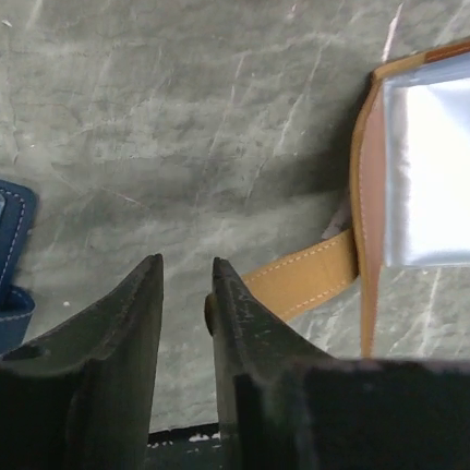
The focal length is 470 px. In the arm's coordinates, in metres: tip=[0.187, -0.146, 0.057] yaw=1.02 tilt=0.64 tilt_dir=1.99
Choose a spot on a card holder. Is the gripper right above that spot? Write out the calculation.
Card holder: at (445, 165)
Going straight down, the gripper lands at: (147, 214)
Offset right in the image: about 0.135 m
Offset up in the image: about 0.014 m
Image right, in the arm's axes = (cos(yaw), sin(yaw)) = (cos(1.02), sin(1.02)) = (0.523, 0.852)
Image up, in the arm's axes = (-sin(yaw), cos(yaw)) = (-0.852, 0.523)
Move = offset right * image right + offset up * image up = 0.135 * (0.523, 0.852) + 0.014 * (-0.852, 0.523) = (0.059, 0.122) m
Goal = tip + move = (0.187, -0.146) + (0.059, 0.122) = (0.246, -0.024) m
Length of the move = sqrt(0.059^2 + 0.122^2) = 0.136 m
Lined up (within 0.02 m)? 0.136 >= 0.02, so no
